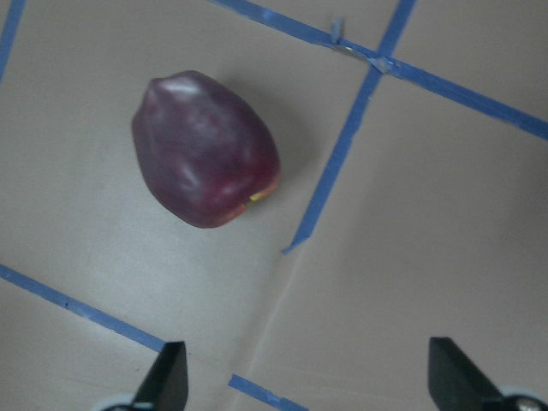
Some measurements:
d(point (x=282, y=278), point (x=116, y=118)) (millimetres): 158
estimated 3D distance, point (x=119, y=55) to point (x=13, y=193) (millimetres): 127
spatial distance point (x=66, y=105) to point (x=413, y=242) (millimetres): 254
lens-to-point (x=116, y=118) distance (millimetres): 273
